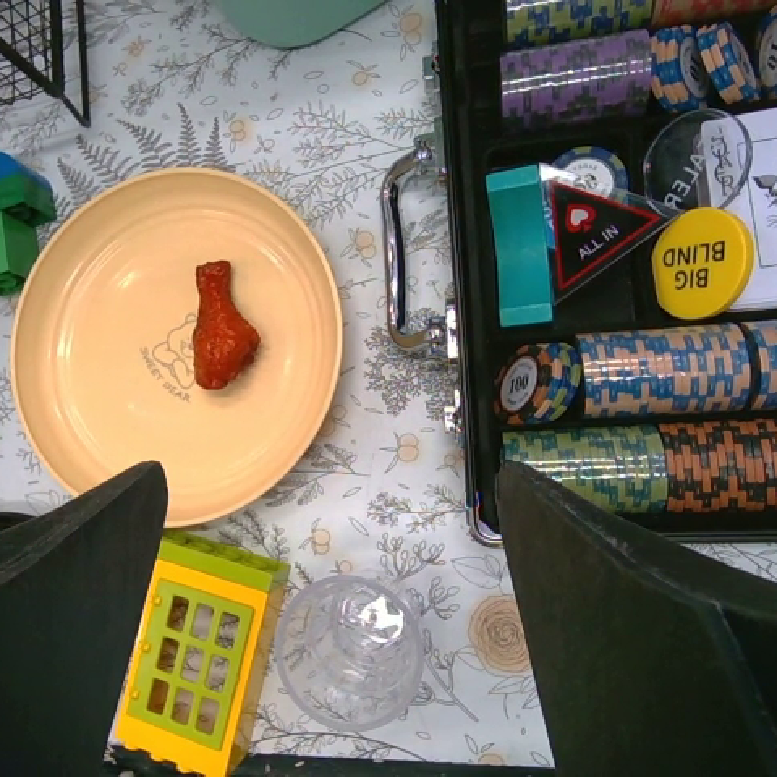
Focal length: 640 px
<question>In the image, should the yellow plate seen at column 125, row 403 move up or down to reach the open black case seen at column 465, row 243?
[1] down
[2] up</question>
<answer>[2] up</answer>
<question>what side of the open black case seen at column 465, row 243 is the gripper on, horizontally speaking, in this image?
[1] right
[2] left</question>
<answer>[2] left</answer>
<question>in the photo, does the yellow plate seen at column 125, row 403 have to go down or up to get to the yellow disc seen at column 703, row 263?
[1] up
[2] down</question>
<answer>[1] up</answer>
